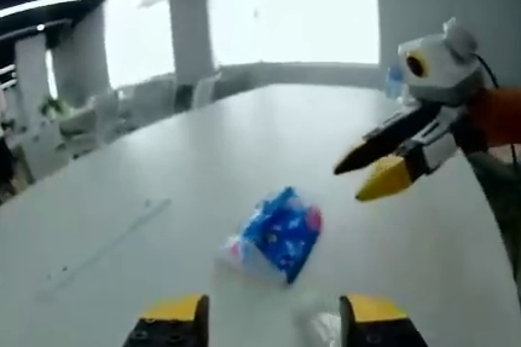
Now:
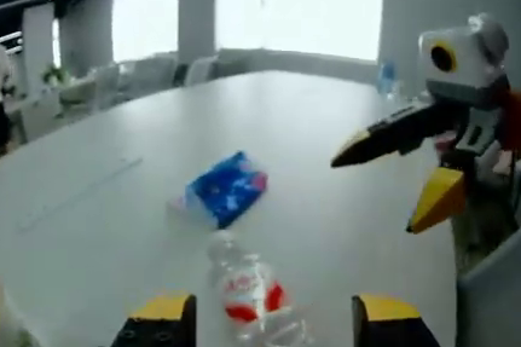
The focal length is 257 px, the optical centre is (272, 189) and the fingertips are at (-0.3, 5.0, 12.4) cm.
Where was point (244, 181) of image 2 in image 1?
[299, 221]
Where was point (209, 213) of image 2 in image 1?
[274, 267]
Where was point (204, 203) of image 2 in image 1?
[266, 256]
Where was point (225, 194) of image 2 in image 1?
[283, 240]
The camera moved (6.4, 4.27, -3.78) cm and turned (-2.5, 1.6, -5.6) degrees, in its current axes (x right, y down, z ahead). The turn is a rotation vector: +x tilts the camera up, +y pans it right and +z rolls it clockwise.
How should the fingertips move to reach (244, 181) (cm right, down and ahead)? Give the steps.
Same point in image 1: (299, 221)
Lens distortion: small
With the camera's turn undone = (299, 221) rotated by (2.5, -1.6, 5.6) degrees = (289, 212)
Disparity in x = 289 - 244 = 45 px
Pixels from centre = 289 - 272 = 17 px
Depth = (focal length * move right - pixels from centre * move ahead) / disparity = (257 * 6.4 - 17 * (-3.78)) / 45 = (1644.8 - (-64.26)) / 45 = 1709.06 / 45 = 38.0 cm
Right of the camera = (x - centre x) * depth / focal length = (244 - 272) * 38.0 / 257 = -4.1 cm
Down from the camera = (y - centre y) * depth / focal length = (181 - 189) * 38.0 / 257 = -1.2 cm
Offset = (right, down, depth) - fingertips = (-4.1, -1.2, 38.0) - (-0.3, 5.0, 12.4) = (-3.8, -6.2, 25.6) cm
Between the fingers? no
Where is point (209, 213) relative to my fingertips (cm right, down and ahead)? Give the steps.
Same point in image 1: (274, 267)
Lens distortion: small
With the camera's turn undone = (274, 267) rotated by (2.5, -1.6, 5.6) degrees = (260, 254)
Disparity in x = 260 - 209 = 51 px
Pixels from centre = 260 - 272 = -12 px
Depth = (focal length * move right - pixels from centre * move ahead) / disparity = (257 * 6.4 - (-12) * (-3.78)) / 51 = (1644.8 - 45.36) / 51 = 1599.44 / 51 = 31.4 cm
Right of the camera: about -7.8 cm
Down from the camera: about 2.9 cm
Offset = (right, down, depth) - fingertips = (-7.8, 2.9, 31.4) - (-0.3, 5.0, 12.4) = (-7.5, -2.1, 19.0) cm
Between the fingers? no
